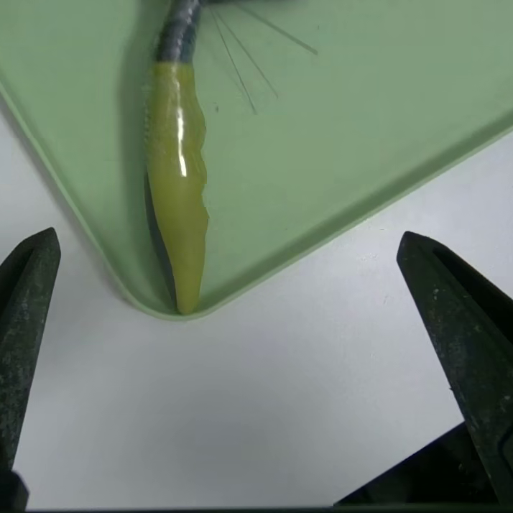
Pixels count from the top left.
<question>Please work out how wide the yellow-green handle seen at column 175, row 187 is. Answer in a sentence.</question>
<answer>My estimate is 25 millimeters.</answer>
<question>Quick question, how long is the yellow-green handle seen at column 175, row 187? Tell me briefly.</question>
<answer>Roughly 114 millimeters.</answer>
